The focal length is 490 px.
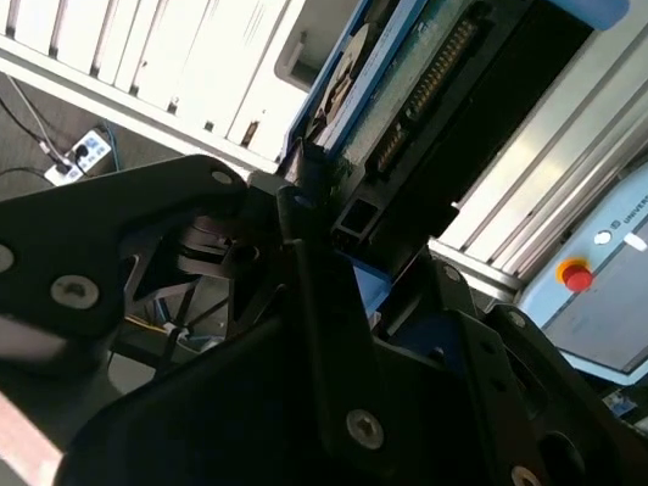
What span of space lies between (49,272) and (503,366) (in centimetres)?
8.0

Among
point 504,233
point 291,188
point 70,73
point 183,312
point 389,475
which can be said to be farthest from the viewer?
point 183,312

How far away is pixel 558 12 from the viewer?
90 millimetres

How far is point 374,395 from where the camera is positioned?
0.07 m

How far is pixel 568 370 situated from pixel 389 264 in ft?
0.15

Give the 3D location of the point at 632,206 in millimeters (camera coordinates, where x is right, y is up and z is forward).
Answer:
(318, 38, 496)

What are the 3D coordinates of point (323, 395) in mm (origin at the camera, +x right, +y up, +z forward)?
(0, -21, 68)

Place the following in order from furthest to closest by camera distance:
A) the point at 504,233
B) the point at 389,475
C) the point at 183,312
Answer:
1. the point at 183,312
2. the point at 504,233
3. the point at 389,475

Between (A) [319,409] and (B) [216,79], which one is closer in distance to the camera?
(A) [319,409]

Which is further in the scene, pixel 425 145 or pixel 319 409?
pixel 425 145

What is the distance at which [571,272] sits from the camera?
1.736 ft

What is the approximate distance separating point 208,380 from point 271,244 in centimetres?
4.9

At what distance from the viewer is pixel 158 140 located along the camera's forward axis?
0.50 m

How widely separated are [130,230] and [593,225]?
0.53m

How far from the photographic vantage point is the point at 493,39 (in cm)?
9.5

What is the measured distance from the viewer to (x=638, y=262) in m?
0.54

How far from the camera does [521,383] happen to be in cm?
10.9

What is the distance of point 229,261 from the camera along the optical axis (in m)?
0.11

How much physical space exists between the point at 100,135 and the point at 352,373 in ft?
4.86

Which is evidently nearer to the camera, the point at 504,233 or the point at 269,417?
the point at 269,417

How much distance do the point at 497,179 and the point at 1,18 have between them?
0.51 m

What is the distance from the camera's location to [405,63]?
116 millimetres

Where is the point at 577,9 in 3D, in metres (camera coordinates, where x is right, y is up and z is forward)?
(0.047, 0.043, 0.087)
